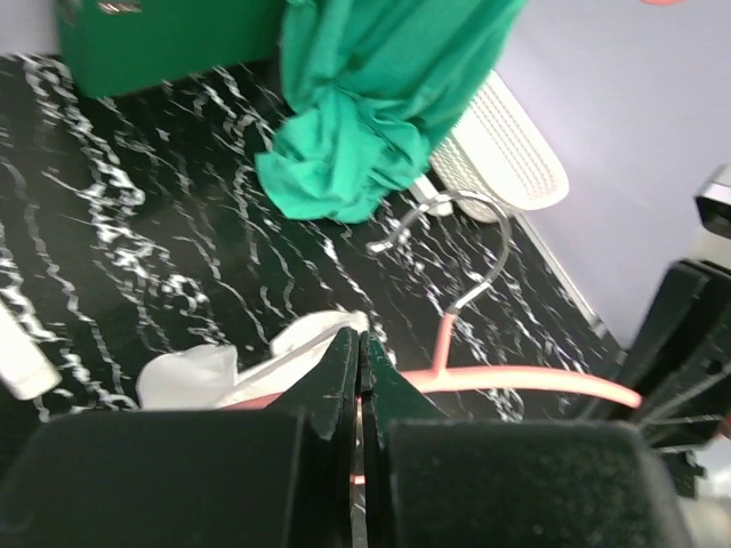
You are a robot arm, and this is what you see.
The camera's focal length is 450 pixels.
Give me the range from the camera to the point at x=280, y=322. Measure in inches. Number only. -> 19.6
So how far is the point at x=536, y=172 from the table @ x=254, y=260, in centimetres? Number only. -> 55.9
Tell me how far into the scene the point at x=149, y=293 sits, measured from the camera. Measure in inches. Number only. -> 17.6
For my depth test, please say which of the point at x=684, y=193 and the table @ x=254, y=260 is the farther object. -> point at x=684, y=193
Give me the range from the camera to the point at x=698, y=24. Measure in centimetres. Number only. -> 60.8
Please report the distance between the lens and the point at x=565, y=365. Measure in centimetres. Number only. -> 68.8
